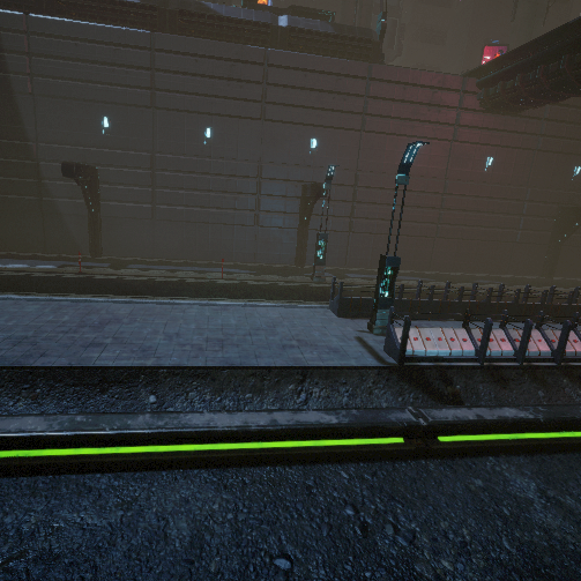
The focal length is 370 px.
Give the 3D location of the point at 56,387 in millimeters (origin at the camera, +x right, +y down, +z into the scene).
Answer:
(-5126, 2116, 7816)

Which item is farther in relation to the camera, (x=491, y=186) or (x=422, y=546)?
(x=491, y=186)

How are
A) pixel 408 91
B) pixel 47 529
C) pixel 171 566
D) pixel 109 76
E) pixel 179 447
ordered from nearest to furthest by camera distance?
pixel 171 566 → pixel 47 529 → pixel 179 447 → pixel 109 76 → pixel 408 91

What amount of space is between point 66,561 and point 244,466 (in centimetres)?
307

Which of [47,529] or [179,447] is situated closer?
[47,529]

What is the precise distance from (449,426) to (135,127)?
20734 mm

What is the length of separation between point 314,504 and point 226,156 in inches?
761

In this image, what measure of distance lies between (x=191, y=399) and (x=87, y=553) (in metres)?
3.53

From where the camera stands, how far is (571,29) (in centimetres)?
1672

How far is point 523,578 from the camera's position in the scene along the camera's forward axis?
5.41 m

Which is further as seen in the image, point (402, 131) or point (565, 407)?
point (402, 131)

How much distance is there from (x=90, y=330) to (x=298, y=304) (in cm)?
743

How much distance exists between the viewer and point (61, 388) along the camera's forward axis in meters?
7.83

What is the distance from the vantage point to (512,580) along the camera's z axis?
535 centimetres

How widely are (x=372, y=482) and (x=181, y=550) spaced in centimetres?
355

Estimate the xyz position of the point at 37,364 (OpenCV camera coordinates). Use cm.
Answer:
(-559, 163, 789)

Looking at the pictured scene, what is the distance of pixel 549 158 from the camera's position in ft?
83.2

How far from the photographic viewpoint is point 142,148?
803 inches

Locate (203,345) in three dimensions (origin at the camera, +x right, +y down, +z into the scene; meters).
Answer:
(-2.33, 1.48, 9.72)

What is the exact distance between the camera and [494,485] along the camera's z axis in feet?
23.7

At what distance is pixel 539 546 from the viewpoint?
19.5 feet

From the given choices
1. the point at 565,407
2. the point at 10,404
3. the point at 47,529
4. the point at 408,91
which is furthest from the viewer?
the point at 408,91

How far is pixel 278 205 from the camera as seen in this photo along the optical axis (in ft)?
73.5
